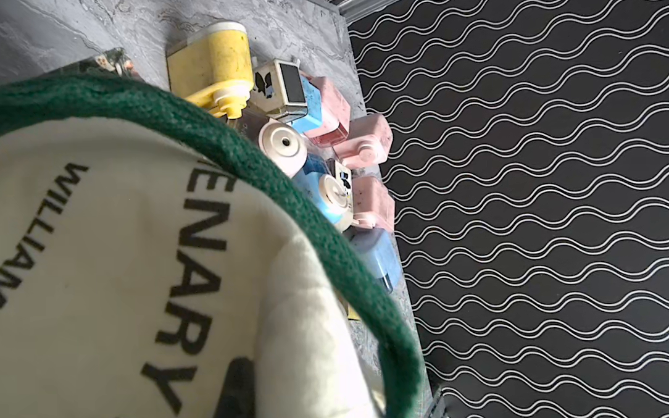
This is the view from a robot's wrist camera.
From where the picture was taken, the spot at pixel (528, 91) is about seventy-seven centimetres away.
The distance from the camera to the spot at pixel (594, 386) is seventy-eight centimetres.
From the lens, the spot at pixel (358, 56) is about ninety-one centimetres away.
